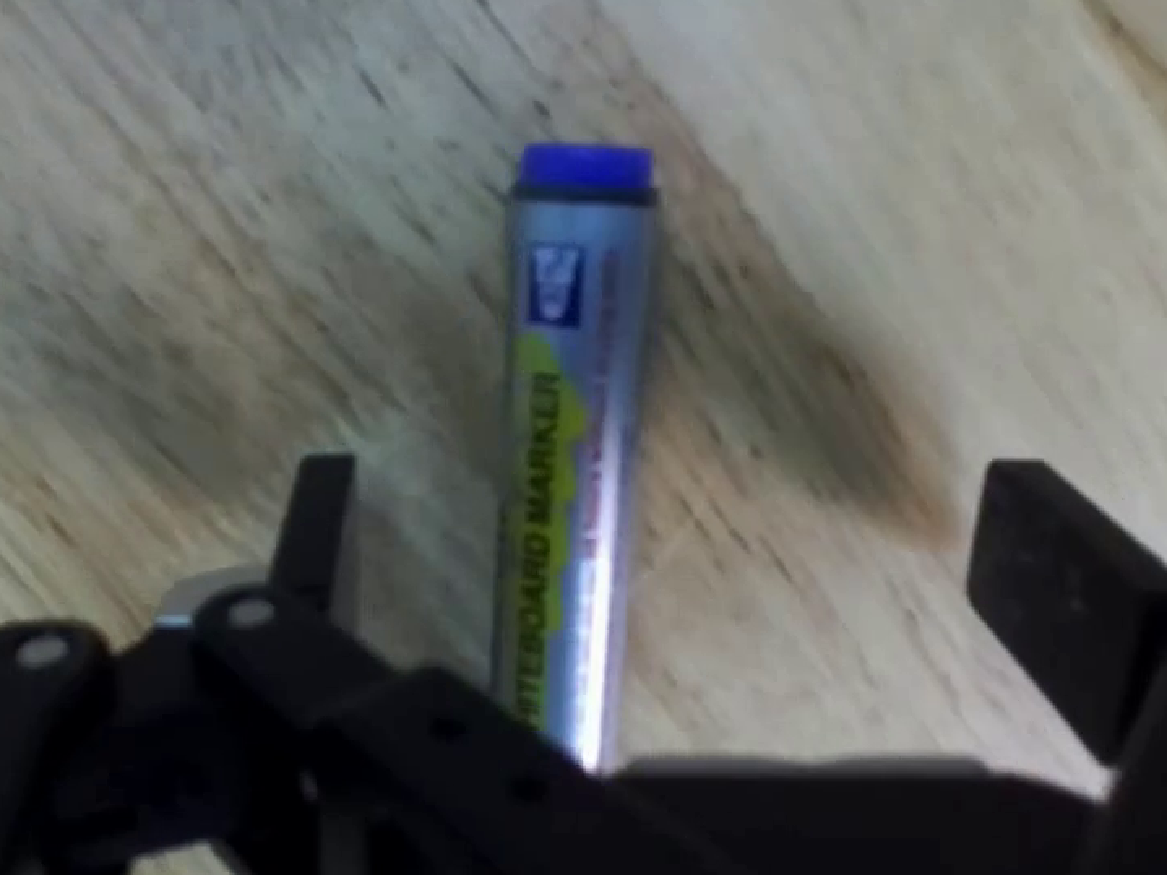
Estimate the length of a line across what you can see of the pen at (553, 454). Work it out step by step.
Actual size ≈ 1.7 cm
Edge pixels: (506, 453), (635, 458)
Apparent size = √((635 − 506)² + (458 − 453)²) = 129 px
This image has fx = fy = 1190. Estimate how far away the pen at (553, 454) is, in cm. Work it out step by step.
Depth = focal length × actual size / apparent size = 1190 × 1.7 / 129 = 15.7 cm
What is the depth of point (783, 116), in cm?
16.0
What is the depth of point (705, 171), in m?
0.162
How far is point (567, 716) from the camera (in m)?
0.161
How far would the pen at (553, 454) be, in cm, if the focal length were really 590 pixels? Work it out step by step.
Depth = focal length × actual size / apparent size = 590 × 1.7 / 129 = 7.8 cm
